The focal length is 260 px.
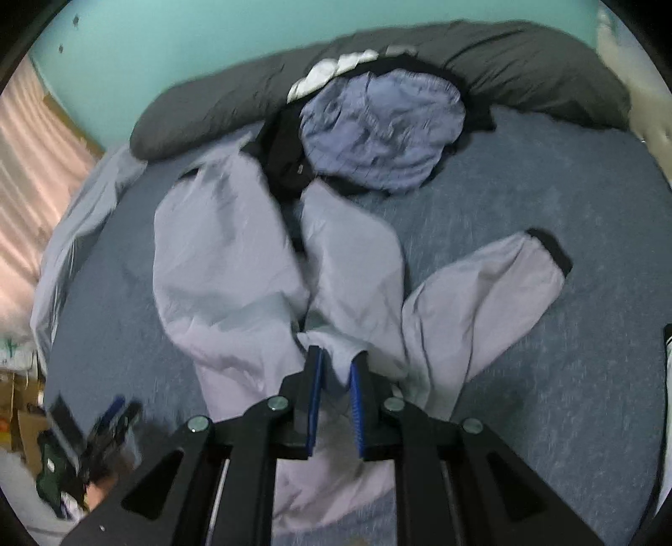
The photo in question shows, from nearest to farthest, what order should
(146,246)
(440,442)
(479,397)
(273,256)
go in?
(440,442) → (479,397) → (273,256) → (146,246)

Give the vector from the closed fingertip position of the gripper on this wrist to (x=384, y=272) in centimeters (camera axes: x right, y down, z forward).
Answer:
(6.1, -5.2, 17.0)

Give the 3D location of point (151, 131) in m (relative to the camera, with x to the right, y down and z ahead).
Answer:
(-0.718, -0.616, 0.703)

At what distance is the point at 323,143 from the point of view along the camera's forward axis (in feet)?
1.317

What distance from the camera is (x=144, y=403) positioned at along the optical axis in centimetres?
34.8

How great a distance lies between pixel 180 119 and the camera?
0.679 meters

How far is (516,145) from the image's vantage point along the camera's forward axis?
0.402 meters

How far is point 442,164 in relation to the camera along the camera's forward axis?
42.8 cm

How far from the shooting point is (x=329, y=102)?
1.220 feet

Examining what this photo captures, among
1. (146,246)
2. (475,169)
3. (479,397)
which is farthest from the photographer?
(146,246)

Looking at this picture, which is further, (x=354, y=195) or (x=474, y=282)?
(x=354, y=195)

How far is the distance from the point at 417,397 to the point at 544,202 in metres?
0.404

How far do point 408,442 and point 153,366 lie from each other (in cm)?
48.7

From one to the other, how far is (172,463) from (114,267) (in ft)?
2.730

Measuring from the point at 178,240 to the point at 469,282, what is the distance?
0.464 meters

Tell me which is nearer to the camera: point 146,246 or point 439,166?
point 439,166

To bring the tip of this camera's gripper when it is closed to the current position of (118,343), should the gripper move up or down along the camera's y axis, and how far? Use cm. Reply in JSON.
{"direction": "down", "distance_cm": 9.7}

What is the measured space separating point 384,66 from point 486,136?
280 mm

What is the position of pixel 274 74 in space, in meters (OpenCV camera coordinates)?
(-0.181, -0.670, 0.599)

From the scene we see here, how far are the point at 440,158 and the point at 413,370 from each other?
1.353ft

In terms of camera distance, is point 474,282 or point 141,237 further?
point 141,237

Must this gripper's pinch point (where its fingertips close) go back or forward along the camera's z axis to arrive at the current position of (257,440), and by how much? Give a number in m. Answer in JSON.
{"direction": "back", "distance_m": 0.066}

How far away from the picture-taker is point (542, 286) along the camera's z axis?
9.45 inches

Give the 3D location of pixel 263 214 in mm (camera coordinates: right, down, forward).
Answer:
(-100, -104, 359)

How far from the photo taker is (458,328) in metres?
0.249

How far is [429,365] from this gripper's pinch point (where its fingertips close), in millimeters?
159

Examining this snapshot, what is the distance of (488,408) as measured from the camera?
0.750ft
